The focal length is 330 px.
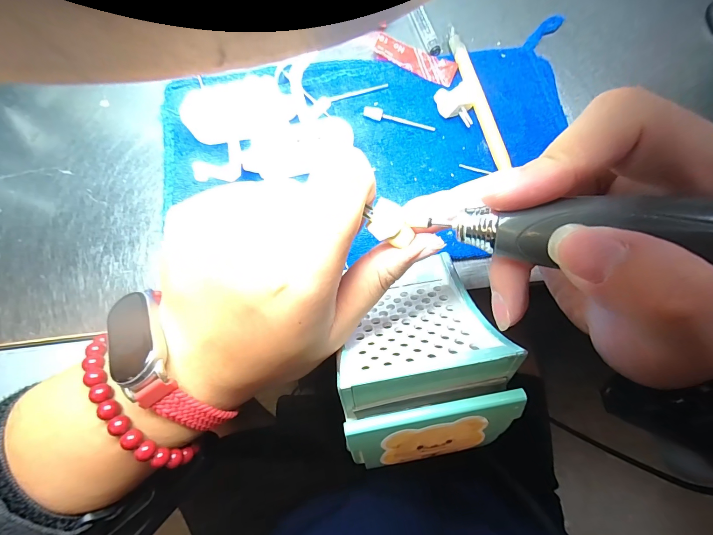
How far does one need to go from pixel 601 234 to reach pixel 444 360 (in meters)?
0.078

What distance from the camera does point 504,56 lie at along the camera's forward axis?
0.233 m

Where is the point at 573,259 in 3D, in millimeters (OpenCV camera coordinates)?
(60, -2, 91)

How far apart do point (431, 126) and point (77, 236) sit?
24.1 centimetres

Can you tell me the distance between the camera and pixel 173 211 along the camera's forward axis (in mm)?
134

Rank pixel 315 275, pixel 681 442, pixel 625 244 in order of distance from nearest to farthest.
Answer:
pixel 625 244 < pixel 315 275 < pixel 681 442

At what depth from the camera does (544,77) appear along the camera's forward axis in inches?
9.02

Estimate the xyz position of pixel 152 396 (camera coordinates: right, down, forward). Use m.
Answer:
(-0.081, 0.051, 0.130)

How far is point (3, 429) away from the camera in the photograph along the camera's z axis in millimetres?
141

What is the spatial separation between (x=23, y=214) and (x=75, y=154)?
0.162 feet

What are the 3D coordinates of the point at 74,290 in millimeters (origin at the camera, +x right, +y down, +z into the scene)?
(-173, 14, 200)

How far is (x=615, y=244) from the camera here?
0.283 feet

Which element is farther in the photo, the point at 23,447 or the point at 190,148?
the point at 190,148

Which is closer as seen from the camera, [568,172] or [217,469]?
[568,172]

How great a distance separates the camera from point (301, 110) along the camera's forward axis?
206 mm

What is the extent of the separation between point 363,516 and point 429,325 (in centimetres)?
27.7

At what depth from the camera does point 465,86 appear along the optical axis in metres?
0.220

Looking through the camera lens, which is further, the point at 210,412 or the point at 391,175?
the point at 391,175

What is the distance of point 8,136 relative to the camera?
22.2 cm

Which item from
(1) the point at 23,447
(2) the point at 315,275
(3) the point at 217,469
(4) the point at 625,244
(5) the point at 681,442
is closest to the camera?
(4) the point at 625,244

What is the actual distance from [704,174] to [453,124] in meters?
0.150

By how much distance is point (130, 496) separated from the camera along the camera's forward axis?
16.0cm

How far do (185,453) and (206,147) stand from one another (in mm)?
180
